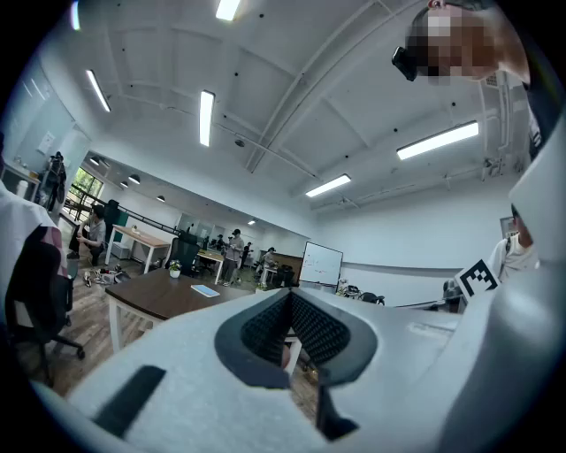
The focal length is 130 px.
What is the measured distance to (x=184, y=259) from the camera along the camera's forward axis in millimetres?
1964

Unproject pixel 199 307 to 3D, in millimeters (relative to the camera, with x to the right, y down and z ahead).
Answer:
(-548, 519, 657)

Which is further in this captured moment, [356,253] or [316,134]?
[356,253]

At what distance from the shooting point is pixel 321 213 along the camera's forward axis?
4.857 m

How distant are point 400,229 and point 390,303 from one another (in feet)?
5.145

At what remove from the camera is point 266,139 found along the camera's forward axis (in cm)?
273.0

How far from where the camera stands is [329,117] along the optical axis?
188.5cm

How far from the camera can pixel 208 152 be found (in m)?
3.250

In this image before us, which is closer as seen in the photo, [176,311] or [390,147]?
[176,311]

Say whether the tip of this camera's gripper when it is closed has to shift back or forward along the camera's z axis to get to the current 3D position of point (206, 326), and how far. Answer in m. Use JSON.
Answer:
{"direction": "back", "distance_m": 0.057}

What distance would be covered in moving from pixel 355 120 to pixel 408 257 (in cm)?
274.0

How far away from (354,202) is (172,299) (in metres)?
3.913

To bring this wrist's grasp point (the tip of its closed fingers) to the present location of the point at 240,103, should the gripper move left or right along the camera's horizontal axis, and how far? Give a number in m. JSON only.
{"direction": "left", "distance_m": 0.950}

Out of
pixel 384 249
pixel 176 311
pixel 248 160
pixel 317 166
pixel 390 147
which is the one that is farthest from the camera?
pixel 248 160

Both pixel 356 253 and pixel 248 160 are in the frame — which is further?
pixel 248 160

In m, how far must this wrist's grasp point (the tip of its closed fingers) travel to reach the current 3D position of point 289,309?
0.022

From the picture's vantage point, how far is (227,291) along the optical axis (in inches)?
44.43

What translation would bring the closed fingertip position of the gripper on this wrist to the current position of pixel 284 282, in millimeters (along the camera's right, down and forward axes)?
(-119, 1662, 3568)

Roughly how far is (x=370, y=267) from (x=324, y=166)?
2.669 m

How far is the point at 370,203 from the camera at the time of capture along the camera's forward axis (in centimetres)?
324.8

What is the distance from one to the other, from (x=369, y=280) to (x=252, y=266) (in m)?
4.524

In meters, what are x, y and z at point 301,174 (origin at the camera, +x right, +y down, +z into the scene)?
(0.360, -1.359, 3.588)

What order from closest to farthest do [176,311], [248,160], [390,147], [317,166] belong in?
[176,311] < [390,147] < [317,166] < [248,160]

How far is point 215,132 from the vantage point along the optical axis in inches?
108.19

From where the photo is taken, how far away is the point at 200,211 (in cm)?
488.0

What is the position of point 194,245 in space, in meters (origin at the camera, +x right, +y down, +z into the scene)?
(-1.750, 0.411, 2.177)

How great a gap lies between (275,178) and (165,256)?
3.511m
